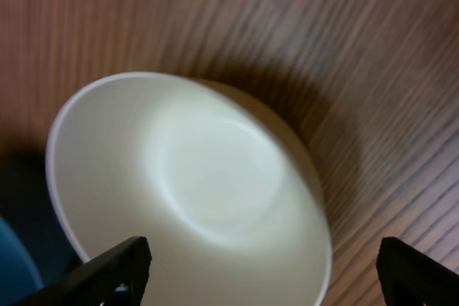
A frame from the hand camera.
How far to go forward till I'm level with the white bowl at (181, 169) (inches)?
4.3 in

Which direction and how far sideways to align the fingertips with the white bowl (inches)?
Left: 2.3 in

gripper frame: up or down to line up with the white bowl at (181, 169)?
Down

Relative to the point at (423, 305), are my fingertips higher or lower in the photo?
Higher

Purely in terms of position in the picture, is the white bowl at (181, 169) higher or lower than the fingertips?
Higher

